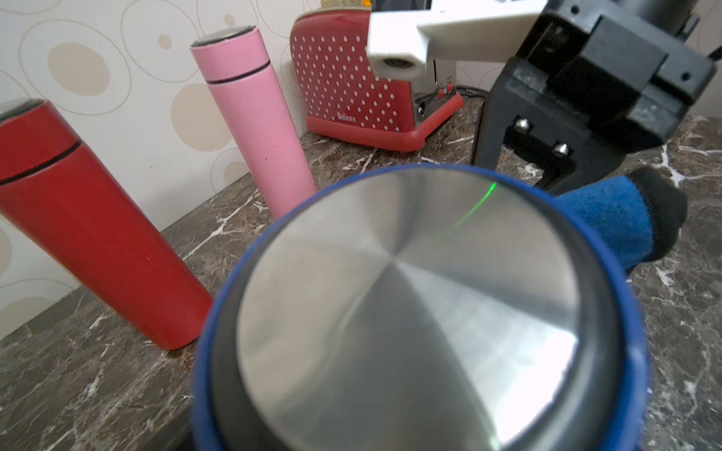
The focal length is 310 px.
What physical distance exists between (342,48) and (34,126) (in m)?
0.357

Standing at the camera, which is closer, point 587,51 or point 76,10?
point 587,51

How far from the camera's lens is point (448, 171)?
0.077 metres

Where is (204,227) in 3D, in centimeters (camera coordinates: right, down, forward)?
(-23.2, 0.2, 48.8)

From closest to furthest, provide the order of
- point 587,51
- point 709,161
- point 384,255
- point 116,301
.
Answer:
point 384,255, point 587,51, point 116,301, point 709,161

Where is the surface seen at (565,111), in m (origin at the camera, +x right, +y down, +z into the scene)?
(0.094, -0.049, 0.132)

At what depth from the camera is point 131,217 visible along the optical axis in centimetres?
27.4

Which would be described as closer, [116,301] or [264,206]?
[116,301]

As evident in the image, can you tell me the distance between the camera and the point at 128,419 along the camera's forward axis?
294mm

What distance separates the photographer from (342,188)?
82mm

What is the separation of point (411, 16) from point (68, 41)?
48.4 cm

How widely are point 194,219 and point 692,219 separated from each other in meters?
0.647

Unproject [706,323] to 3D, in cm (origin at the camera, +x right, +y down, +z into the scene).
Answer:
(28.0, 7.4, 22.5)

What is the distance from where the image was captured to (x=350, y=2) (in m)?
0.471

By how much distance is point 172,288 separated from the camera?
1.011 ft

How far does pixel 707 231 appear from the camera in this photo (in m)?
0.279

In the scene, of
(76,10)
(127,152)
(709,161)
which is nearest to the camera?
(709,161)

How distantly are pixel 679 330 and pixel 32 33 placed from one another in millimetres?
719

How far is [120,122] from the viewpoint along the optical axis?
47.7 centimetres

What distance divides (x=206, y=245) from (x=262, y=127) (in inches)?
8.30

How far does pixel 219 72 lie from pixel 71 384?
32.5 centimetres

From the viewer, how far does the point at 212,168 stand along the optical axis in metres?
0.589

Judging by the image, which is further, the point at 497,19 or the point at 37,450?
the point at 37,450
